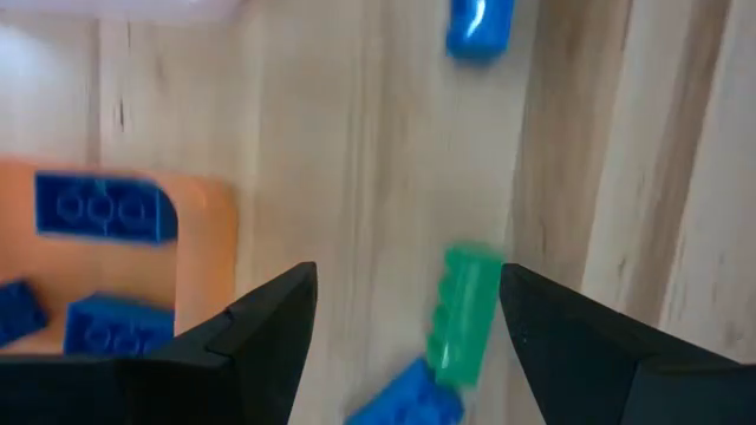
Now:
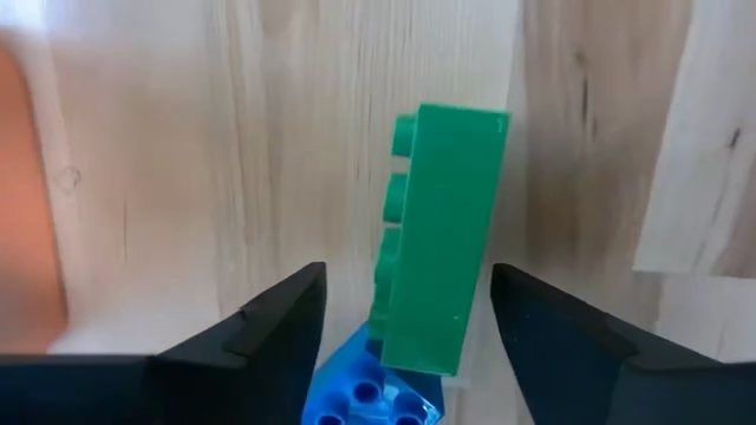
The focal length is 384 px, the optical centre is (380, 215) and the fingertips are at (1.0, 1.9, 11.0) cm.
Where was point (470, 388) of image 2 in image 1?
[479, 402]
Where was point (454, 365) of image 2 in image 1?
[479, 378]
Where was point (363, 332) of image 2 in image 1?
[422, 360]
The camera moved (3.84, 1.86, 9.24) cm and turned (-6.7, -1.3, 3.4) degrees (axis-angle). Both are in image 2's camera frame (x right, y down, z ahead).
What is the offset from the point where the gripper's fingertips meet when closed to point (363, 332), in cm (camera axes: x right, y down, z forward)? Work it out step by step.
In image 1: (422, 360)
Lens distortion: small
With the camera's turn undone = (422, 360) rotated by (6.7, 1.3, -3.4) degrees = (436, 308)
Disparity in x = 436 - 363 = 73 px
Pixels from centre = 436 - 380 = 56 px
Depth = (focal length * move right - pixels from centre * move ahead) / disparity = (384 * 3.84 - 56 * 9.24) / 73 = (1474.56 - 517.44) / 73 = 957.12 / 73 = 13.1 cm
Right of the camera = (x - centre x) * depth / focal length = (363 - 380) * 13.1 / 384 = -0.6 cm
Down from the camera = (y - centre y) * depth / focal length = (332 - 215) * 13.1 / 384 = 4.0 cm
Offset = (right, down, depth) - fingertips = (-0.6, 4.0, 13.1) - (1.0, 1.9, 11.0) = (-1.6, 2.1, 2.1) cm
If I closed now, would that point be between the fingertips? no
